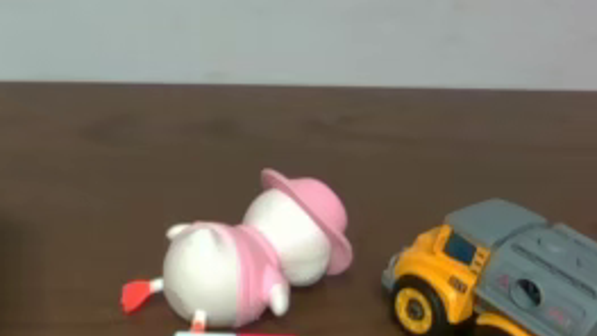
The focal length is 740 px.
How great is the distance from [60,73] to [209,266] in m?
0.30

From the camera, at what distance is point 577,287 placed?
0.33m

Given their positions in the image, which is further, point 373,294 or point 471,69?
point 471,69

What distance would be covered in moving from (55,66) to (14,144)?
0.10 metres

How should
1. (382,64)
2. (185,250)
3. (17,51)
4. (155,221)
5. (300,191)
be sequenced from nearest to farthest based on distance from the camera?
(185,250) < (300,191) < (155,221) < (17,51) < (382,64)

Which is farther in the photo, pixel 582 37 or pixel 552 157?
pixel 582 37

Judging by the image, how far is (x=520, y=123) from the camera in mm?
631

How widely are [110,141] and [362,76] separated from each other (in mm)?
233

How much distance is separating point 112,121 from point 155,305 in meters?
0.21

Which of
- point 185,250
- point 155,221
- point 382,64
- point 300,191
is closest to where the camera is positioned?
point 185,250

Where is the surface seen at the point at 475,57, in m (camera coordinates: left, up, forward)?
(-0.140, 0.090, 0.664)

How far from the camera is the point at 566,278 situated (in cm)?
33.1

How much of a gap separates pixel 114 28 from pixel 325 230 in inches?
10.94

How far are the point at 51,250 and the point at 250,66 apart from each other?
272 millimetres

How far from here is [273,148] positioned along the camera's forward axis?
0.54m

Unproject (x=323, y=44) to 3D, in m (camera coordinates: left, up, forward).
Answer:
(-0.017, 0.100, 0.623)

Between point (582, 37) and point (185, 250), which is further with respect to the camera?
point (582, 37)

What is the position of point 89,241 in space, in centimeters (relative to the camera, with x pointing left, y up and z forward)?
(11.9, -4.2, 40.8)

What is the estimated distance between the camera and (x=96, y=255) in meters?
0.40

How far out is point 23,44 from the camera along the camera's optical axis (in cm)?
55.1

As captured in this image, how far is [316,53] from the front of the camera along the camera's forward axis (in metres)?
0.62

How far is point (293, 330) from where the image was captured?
373 mm

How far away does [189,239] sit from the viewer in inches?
13.75
